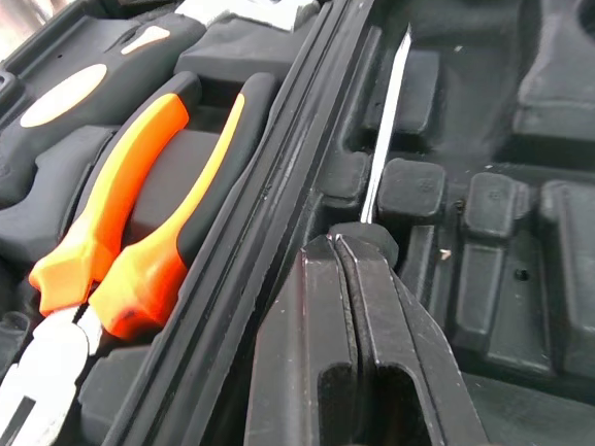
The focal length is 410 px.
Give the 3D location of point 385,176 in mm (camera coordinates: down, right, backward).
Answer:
(-13, 25, -114)

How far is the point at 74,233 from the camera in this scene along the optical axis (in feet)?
0.369

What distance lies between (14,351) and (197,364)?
5.2cm

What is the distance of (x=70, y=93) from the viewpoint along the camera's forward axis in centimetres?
15.4

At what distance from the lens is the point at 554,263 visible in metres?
0.094

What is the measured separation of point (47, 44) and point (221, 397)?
18.1cm

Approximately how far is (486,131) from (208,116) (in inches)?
3.84

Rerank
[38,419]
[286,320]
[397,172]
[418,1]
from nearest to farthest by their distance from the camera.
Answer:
1. [286,320]
2. [38,419]
3. [397,172]
4. [418,1]

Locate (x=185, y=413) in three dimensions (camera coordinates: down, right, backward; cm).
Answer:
(3.8, -2.2, -8.0)

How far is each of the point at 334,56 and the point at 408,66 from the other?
0.027 m

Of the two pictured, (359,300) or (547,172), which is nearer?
(359,300)

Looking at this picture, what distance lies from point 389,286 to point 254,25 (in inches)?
5.22

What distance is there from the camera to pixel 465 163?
0.125m

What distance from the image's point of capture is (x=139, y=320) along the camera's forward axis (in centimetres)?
9.9

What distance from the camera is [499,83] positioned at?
135 millimetres

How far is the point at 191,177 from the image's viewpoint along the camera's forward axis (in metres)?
0.127

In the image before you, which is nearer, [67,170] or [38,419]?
[38,419]

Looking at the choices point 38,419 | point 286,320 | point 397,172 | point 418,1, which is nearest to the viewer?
point 286,320

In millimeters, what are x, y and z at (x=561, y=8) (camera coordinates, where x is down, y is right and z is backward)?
(-74, 91, -138)

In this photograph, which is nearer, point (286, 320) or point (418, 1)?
point (286, 320)

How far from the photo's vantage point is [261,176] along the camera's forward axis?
112 millimetres

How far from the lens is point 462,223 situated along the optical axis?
10.4cm

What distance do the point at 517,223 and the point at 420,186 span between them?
0.084 ft
